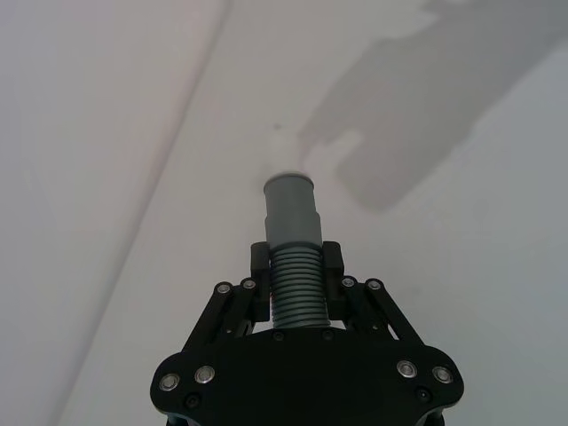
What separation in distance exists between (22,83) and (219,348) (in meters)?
0.403

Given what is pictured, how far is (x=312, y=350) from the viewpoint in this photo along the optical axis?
0.113 meters

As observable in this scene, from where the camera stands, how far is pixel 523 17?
225 mm

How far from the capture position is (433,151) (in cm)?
23.8

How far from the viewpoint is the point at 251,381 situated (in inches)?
4.02

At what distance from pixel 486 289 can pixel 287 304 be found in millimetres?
112

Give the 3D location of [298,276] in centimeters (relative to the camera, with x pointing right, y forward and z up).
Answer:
(0.7, 15.9, -2.8)

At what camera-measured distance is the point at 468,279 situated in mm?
193

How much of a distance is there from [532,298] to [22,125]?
469 mm

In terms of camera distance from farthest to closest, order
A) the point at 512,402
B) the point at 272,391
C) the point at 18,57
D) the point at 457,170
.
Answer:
the point at 18,57 → the point at 457,170 → the point at 512,402 → the point at 272,391

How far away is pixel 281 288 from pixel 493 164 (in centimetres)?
15.7

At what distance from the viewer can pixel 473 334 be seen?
0.179 metres

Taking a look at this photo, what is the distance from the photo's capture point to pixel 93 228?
0.422 m

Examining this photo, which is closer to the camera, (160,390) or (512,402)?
(160,390)

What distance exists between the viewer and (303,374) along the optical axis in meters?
0.104

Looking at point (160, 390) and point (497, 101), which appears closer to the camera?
point (160, 390)

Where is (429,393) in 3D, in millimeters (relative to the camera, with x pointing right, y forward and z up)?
(43, 101, -52)

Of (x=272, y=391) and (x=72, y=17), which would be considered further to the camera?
(x=72, y=17)

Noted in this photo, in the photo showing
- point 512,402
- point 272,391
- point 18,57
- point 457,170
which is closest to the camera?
point 272,391

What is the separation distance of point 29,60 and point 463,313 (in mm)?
464

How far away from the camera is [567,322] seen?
163 millimetres

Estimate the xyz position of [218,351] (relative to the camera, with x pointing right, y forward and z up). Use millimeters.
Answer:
(-21, 112, -44)

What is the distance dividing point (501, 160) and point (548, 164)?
2.3cm
